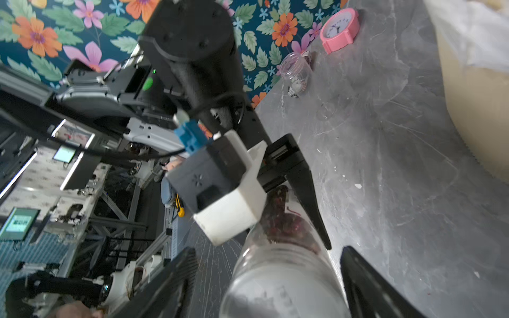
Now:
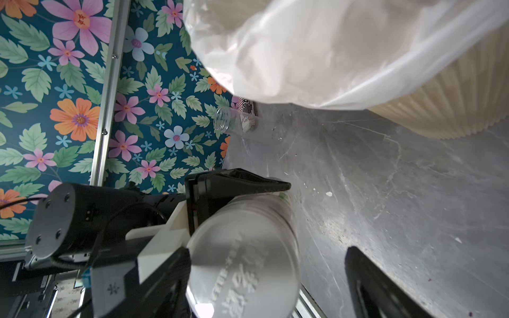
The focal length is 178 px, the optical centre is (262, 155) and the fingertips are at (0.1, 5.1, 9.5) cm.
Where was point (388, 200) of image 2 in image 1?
[420, 215]
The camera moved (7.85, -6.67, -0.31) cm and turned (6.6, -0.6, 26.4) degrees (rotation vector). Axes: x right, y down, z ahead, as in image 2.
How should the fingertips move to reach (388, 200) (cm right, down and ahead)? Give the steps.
Match in image 1: (420, 215)
Lens distortion: small
With the camera's turn undone = (420, 215) rotated by (-6.6, 0.6, -26.4) degrees = (442, 158)
Disparity in x = 442 − 388 = 54 px
Pixels from centre = 442 − 262 = 180 px
Depth = (focal length × move right − pixels from centre × move ahead) / disparity = (178 × 7.85 − 180 × (-0.31)) / 54 = (1397.3 − (-55.8)) / 54 = 1453.1 / 54 = 26.9 cm
Right of the camera ≈ 18.9 cm
Down from the camera ≈ 6.4 cm
From the fingertips = (right, down, depth) − fingertips = (18.9, 6.4, 26.9) − (0.1, 5.1, 9.5) = (18.8, 1.3, 17.4) cm
Is that point where the fingertips would close? no
